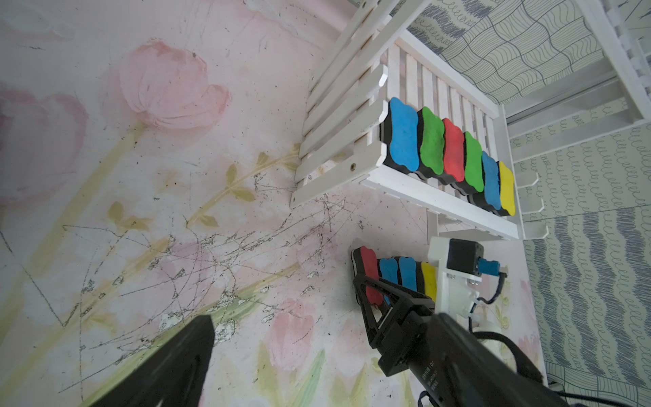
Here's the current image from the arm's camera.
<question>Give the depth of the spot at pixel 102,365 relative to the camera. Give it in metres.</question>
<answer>It's roughly 0.194 m from the lens.</answer>
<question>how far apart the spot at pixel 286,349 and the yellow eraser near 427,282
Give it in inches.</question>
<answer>Looks like 9.8 in.</answer>
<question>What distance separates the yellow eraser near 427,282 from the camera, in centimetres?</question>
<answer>38.3 cm from the camera.</answer>
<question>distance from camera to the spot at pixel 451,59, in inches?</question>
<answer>About 24.4 in.</answer>
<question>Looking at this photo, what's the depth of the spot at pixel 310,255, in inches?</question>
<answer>It's roughly 12.3 in from the lens.</answer>
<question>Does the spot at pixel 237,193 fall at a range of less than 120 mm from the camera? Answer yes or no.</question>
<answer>No.</answer>
